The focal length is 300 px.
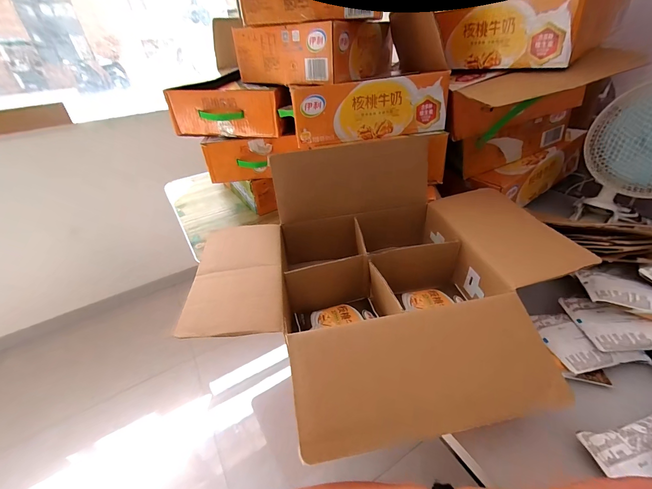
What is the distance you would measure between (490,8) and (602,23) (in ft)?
0.645

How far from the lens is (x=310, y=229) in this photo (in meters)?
0.604

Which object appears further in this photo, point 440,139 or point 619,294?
point 440,139

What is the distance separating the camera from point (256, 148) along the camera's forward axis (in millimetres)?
759

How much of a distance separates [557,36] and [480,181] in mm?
298

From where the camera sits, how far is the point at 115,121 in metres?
1.273

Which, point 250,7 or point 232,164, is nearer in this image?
point 250,7

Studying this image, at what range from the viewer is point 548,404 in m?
0.334

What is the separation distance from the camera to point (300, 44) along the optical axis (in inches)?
23.68

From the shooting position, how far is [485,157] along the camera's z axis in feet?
2.279

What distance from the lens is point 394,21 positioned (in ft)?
2.370

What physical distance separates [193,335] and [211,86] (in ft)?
1.997

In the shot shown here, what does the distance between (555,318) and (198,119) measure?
0.813 m

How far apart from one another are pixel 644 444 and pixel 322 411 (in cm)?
34.3

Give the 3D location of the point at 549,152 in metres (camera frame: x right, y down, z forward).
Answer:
(0.538, -0.221, 0.719)

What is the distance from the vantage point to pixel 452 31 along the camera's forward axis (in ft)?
1.993

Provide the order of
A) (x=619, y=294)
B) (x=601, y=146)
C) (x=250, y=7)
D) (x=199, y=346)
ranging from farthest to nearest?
(x=199, y=346), (x=601, y=146), (x=250, y=7), (x=619, y=294)

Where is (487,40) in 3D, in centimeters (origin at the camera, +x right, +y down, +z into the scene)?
(30.9, -39.1, 57.2)

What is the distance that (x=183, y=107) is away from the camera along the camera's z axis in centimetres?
69.2

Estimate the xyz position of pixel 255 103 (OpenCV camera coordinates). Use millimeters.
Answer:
(-159, -319, 677)

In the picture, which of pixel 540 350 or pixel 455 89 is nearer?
pixel 540 350

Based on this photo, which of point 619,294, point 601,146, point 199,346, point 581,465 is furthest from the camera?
point 199,346

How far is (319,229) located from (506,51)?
1.596 feet
